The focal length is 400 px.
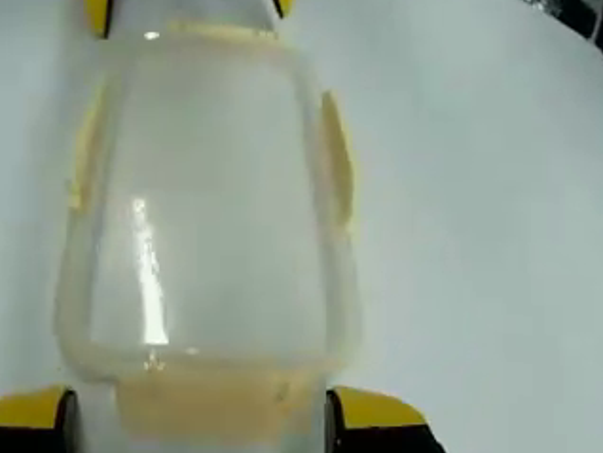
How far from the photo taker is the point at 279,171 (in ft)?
0.596

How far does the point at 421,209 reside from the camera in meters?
0.203

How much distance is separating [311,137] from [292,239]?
2.35 inches

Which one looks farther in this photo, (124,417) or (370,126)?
(370,126)

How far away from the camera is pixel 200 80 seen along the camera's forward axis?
193 millimetres

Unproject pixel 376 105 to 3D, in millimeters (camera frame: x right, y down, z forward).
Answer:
(47, -71, 231)

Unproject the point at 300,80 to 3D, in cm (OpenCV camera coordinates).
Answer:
(0.2, -8.2, 21.9)

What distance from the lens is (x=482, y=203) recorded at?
0.224 meters

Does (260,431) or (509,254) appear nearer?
(260,431)

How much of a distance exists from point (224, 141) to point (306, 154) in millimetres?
40

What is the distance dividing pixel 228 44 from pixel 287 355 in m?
0.173

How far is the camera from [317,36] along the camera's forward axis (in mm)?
249

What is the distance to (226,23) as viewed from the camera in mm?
226

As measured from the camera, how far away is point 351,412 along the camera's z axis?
0.096 meters

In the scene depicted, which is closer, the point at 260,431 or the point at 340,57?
the point at 260,431

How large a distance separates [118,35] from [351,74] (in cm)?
14.3

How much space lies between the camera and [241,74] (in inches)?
8.07
